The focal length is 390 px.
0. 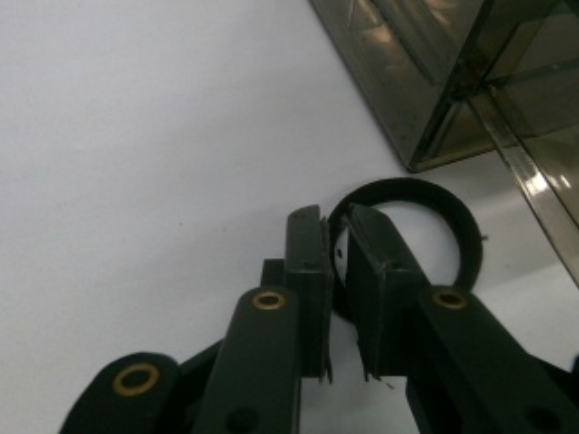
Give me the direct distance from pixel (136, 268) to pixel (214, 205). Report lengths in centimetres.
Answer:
3cm
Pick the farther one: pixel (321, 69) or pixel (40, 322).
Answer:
pixel (321, 69)
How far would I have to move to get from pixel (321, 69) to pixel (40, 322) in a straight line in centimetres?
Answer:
13cm
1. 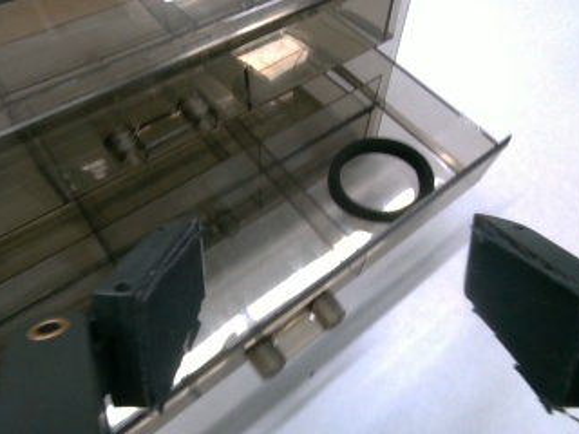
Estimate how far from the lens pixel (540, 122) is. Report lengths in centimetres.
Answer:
26cm
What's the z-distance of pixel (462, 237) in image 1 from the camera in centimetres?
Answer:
21cm
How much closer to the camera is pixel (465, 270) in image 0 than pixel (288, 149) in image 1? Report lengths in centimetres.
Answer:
13cm
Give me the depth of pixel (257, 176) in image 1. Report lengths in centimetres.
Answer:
23cm
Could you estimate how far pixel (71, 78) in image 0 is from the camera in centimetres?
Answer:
15cm
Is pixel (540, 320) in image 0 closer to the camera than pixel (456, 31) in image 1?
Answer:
yes
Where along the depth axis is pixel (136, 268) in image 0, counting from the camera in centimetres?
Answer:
11cm
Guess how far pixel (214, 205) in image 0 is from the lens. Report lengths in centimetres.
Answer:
12cm
